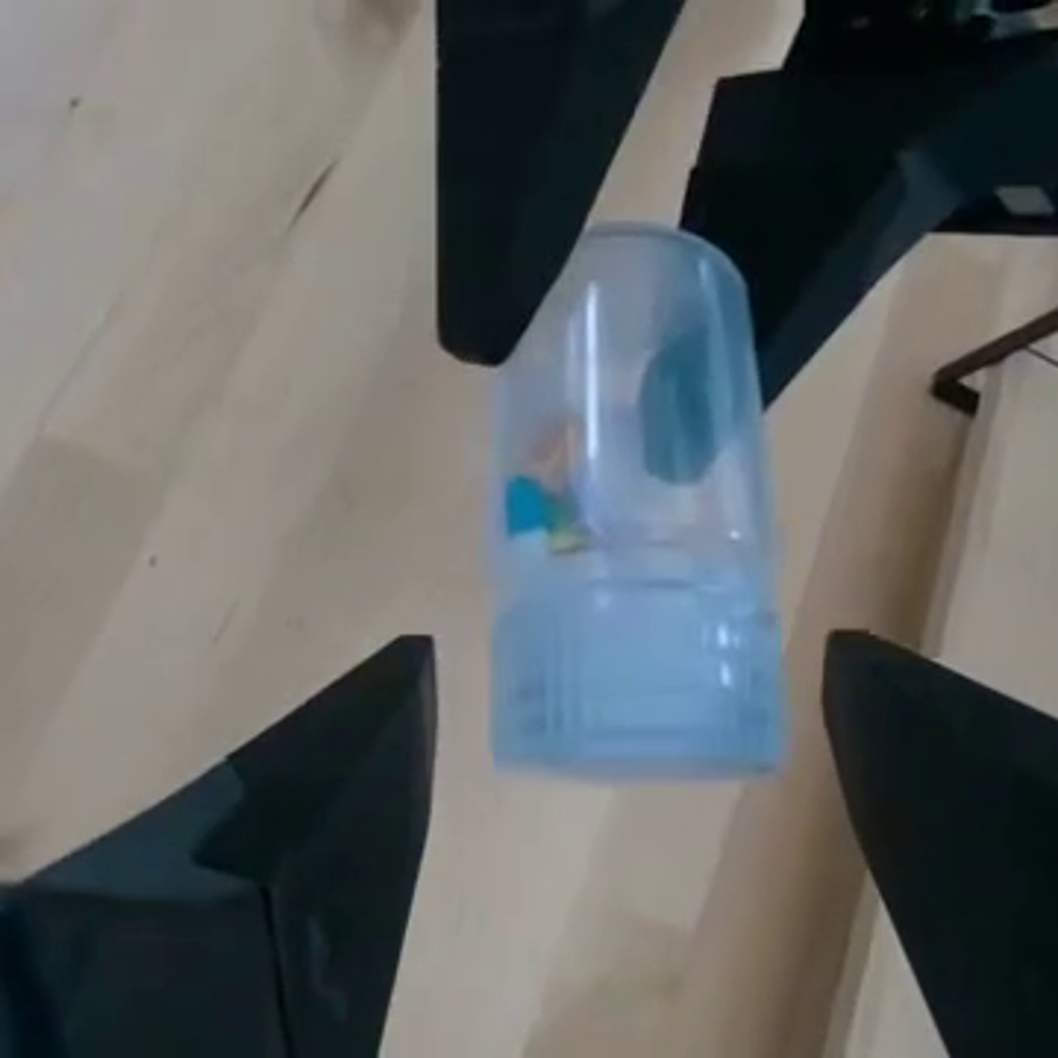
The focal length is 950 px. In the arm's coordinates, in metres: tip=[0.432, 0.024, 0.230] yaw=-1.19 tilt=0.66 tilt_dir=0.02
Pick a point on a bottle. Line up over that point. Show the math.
Bottle: at (642, 695)
Going straight down, the gripper lands at: (622, 680)
Offset right in the image ≈ -0.006 m (as if seen from straight overhead; perspective puts the point's pixel right of the landing spot)
Offset up in the image ≈ -0.003 m
Image right, in the arm's axes = (cos(yaw), sin(yaw)) = (cos(-1.19), sin(-1.19)) = (0.372, -0.928)
Image up, in the arm's axes = (-sin(yaw), cos(yaw)) = (0.928, 0.372)
Move = offset right · image right + offset up · image up = -0.006 · (0.372, -0.928) + (-0.003) · (0.928, 0.372) = (-0.005, 0.004) m
Goal = tip + move = (0.432, 0.024) + (-0.005, 0.004) = (0.427, 0.028) m
Length of the move = √((-0.005)² + 0.004²) = 0.006 m
Already lined up (within 0.02 m)? 0.006 < 0.02, so yes
